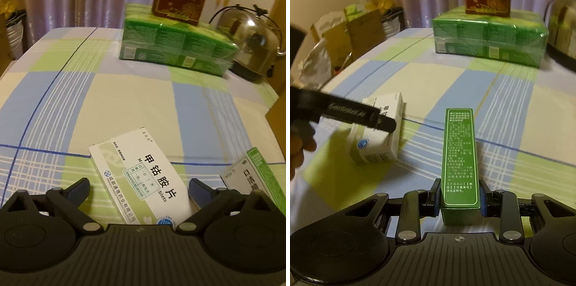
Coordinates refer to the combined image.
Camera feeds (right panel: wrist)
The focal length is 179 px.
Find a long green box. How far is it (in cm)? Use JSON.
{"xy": [461, 152], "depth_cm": 13.6}
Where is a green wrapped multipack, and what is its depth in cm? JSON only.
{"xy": [488, 39], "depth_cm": 34.1}
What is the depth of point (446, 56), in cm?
39.7
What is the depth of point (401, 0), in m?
1.130
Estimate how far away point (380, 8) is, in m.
1.022
